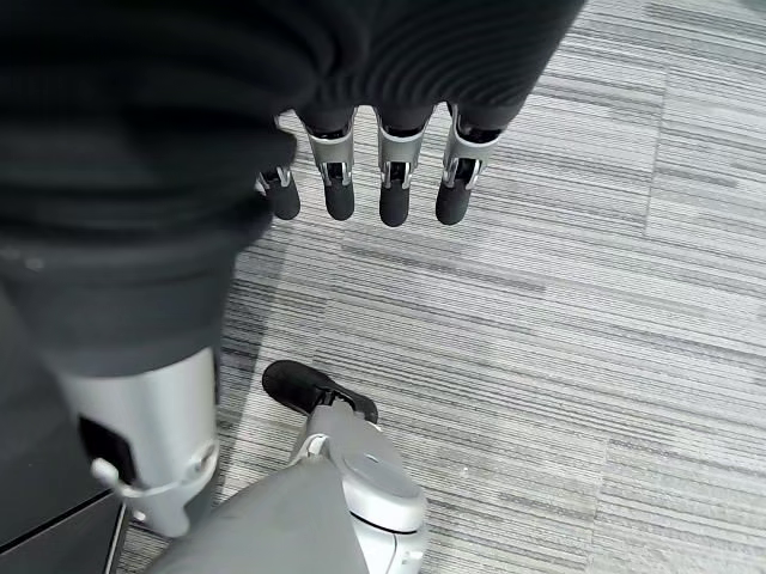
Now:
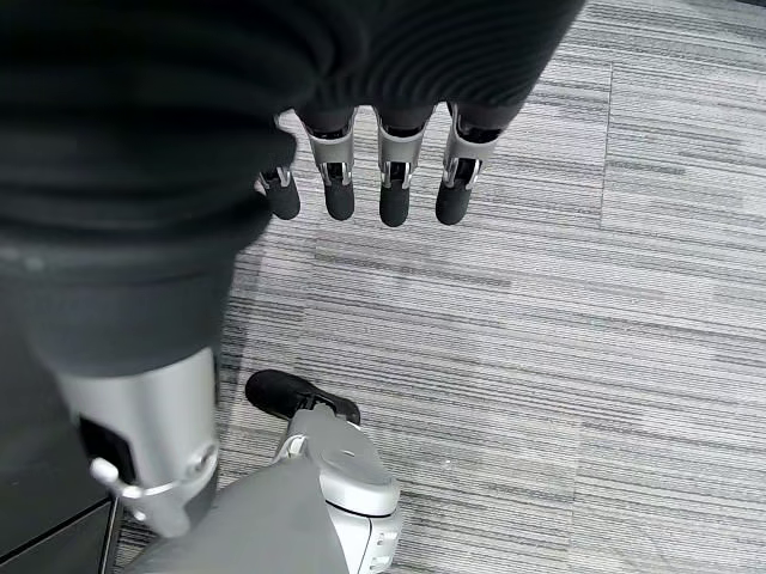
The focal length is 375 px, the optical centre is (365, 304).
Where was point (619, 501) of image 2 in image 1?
[642, 523]
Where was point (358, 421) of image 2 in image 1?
[376, 420]
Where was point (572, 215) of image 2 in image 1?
[615, 222]
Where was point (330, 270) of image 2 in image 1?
[356, 263]
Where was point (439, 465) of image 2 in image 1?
[457, 472]
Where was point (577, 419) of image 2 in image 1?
[605, 435]
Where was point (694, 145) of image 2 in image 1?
[748, 157]
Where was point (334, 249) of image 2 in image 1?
[362, 241]
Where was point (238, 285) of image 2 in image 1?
[262, 271]
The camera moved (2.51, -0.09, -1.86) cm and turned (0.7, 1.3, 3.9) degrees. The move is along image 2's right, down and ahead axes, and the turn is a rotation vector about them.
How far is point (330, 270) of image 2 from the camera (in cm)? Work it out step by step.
Same point in image 1: (356, 263)
Lens distortion: small
Corrected for the turn = (356, 263) rotated by (-0.7, -1.3, -3.9) degrees = (345, 269)
Shift in x = 345 − 330 = 15 px
Pixels from centre = 345 − 365 = -20 px
Depth = (focal length × move right − pixels from centre × move ahead) / shift = (375 × 2.51 − (-20) × (-1.86)) / 15 = (941.25 − 37.2) / 15 = 904.05 / 15 = 60.3 cm
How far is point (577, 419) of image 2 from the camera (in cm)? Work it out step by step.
Same point in image 1: (605, 435)
Lens distortion: small
Corrected for the turn = (605, 435) rotated by (-0.7, -1.3, -3.9) degrees = (602, 422)
Shift in x = 602 − 577 = 25 px
Pixels from centre = 602 − 365 = 237 px
Depth = (focal length × move right − pixels from centre × move ahead) / shift = (375 × 2.51 − 237 × (-1.86)) / 25 = (941.25 − (-440.82)) / 25 = 1382.07 / 25 = 55.3 cm
